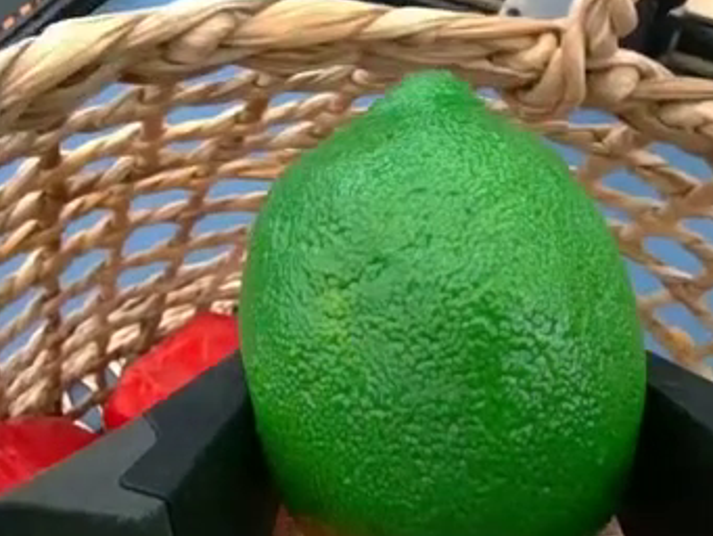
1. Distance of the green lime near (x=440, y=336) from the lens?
Roughly 6.7 cm
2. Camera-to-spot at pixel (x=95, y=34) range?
Roughly 10.9 cm
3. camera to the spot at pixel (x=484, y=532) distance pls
Roughly 6.9 cm
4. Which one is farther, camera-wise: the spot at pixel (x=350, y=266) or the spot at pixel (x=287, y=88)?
The spot at pixel (x=287, y=88)
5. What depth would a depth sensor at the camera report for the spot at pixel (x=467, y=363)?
Roughly 6.7 cm
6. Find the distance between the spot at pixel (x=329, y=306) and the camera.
Roughly 7.1 cm
